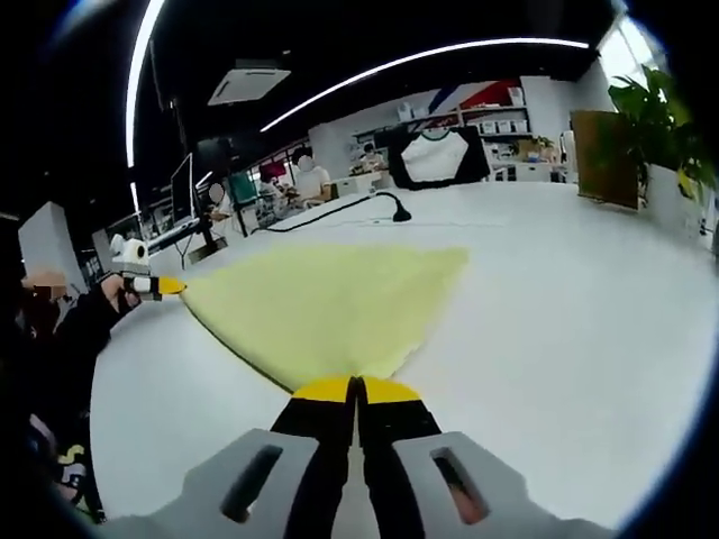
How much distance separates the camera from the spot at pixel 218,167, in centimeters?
167.3
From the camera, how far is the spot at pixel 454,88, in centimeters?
364.6
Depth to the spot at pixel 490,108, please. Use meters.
3.297
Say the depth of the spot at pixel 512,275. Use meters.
0.197
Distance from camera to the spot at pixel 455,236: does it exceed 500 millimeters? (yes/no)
No
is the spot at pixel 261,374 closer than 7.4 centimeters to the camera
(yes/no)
No
